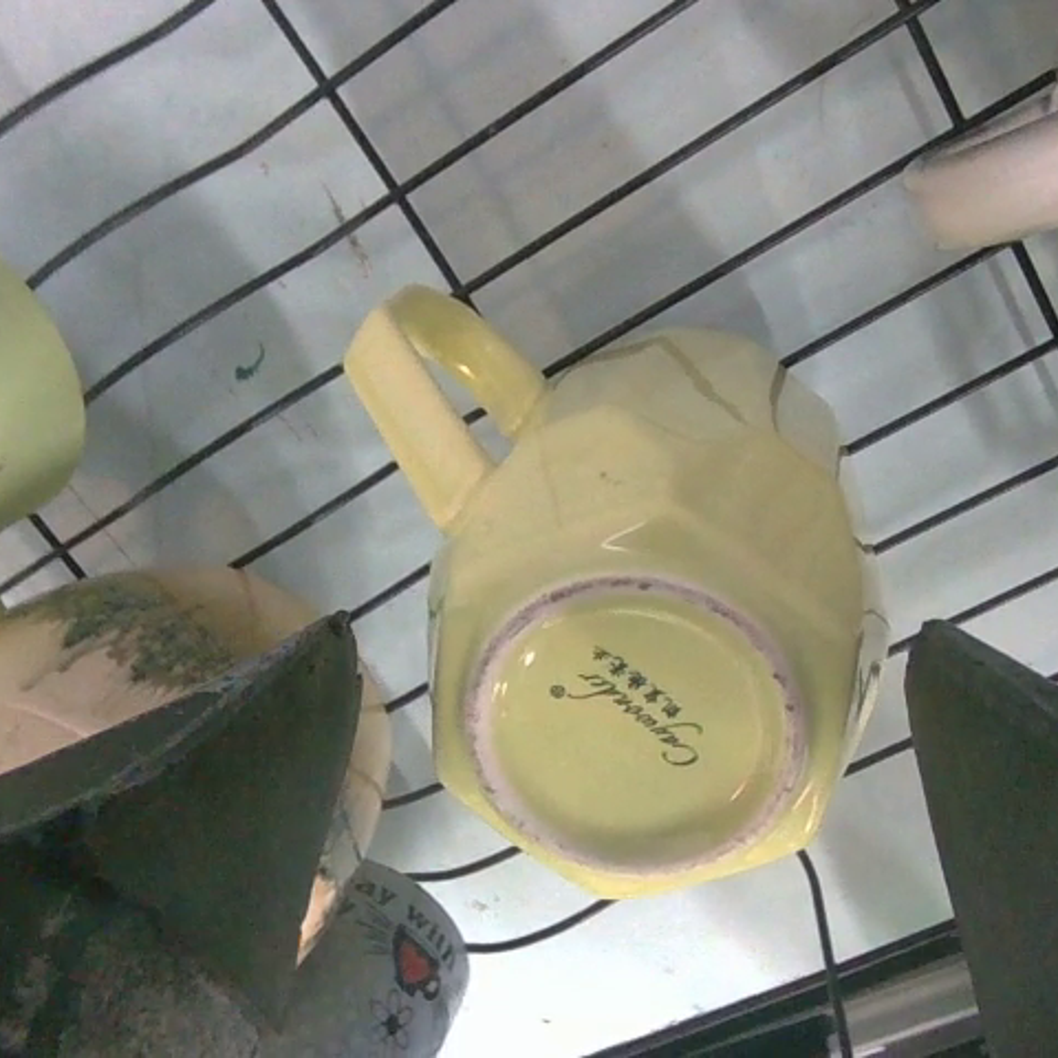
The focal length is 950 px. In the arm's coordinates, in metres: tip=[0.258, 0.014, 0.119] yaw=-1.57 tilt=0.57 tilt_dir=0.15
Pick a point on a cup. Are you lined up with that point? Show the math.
Cup: pixel (655, 633)
Going straight down, the gripper lands at: (630, 636)
Error right in the image ≈ 0.005 m
Error up in the image ≈ 0.012 m
Image right, in the arm's axes = (cos(yaw), sin(yaw)) = (cos(-1.57), sin(-1.57)) = (0.001, -1.000)
Image up, in the arm's axes = (-sin(yaw), cos(yaw)) = (1.000, 0.001)
Move = error right · image right + error up · image up = 0.005 · (0.001, -1.000) + 0.012 · (1.000, 0.001) = (0.012, -0.005) m
Target = tip + move = (0.258, 0.014) + (0.012, -0.005) = (0.270, 0.009) m
Distance to move = √(0.012² + (-0.005)²) = 0.013 m
Lined up (within 0.02 m)? 0.013 < 0.02, so yes
